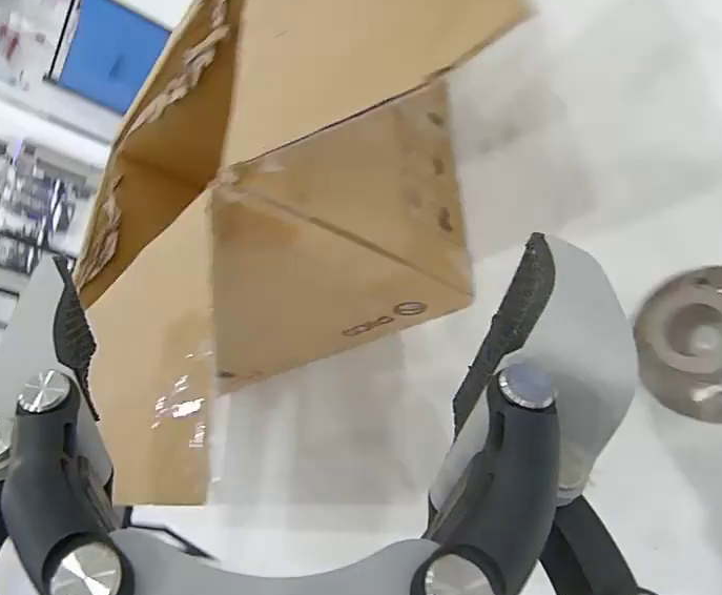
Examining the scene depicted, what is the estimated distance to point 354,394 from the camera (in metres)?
0.35

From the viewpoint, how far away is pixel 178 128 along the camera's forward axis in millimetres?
497

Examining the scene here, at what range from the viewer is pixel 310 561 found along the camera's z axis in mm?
332

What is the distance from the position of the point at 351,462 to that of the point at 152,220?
13.40 inches

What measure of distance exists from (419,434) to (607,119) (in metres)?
0.19

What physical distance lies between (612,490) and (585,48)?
217mm

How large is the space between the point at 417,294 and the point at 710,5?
0.649ft

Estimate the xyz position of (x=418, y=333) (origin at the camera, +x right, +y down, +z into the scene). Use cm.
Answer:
(3.0, 2.4, 32.4)

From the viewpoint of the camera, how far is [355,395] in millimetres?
350

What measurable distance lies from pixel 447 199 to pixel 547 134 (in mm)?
69

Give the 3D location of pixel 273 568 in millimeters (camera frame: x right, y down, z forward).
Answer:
(-64, 187, 357)

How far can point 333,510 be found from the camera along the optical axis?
1.083ft

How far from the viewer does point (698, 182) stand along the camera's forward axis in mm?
214

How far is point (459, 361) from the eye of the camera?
29.4 cm

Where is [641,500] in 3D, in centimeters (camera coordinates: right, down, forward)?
(10.0, 7.4, 20.2)

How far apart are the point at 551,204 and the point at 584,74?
7.4 cm

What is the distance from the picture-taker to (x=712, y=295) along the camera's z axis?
0.20 m

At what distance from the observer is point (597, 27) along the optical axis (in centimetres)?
27.0
